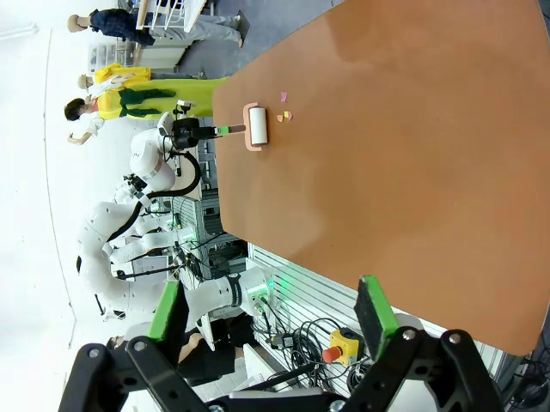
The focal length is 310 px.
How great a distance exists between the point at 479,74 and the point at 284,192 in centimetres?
57.7

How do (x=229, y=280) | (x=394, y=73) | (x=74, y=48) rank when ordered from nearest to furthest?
1. (x=394, y=73)
2. (x=229, y=280)
3. (x=74, y=48)

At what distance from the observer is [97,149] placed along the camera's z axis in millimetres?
3482

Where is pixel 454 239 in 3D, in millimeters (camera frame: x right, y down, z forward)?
(266, 40, 411)

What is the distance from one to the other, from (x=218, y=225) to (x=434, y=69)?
2.091 metres

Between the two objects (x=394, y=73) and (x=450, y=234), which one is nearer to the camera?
(x=450, y=234)

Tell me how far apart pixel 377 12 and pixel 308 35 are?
0.216 m

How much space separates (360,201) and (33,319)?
4.456 meters

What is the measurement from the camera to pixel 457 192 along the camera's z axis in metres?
0.398

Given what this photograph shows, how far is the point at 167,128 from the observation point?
87.3cm

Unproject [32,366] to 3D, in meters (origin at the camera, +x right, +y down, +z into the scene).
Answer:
(-2.868, 1.817, 2.514)

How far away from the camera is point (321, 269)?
0.724 m

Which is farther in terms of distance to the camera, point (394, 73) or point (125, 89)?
point (125, 89)

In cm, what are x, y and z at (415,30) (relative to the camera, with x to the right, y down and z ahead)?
(22.2, -28.8, 39.9)

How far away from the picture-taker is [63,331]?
324.1cm

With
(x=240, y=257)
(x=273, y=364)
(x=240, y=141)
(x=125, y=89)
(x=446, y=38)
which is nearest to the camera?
(x=446, y=38)

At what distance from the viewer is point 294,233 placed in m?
0.810

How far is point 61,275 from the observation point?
130.89 inches

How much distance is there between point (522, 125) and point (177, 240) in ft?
7.713

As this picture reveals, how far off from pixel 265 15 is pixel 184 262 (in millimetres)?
2149

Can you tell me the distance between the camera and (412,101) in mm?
439

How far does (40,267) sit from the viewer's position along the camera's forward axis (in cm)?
317.4
